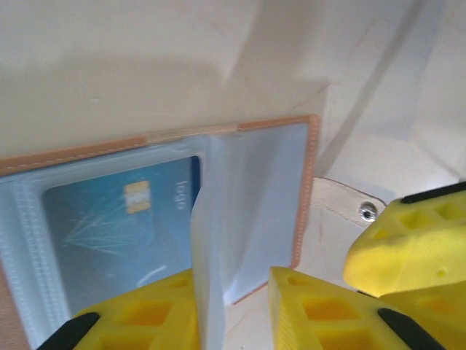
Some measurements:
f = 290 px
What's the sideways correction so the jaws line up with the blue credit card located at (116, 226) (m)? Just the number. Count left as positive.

0.041

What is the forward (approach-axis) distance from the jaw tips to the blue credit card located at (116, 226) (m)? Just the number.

0.010

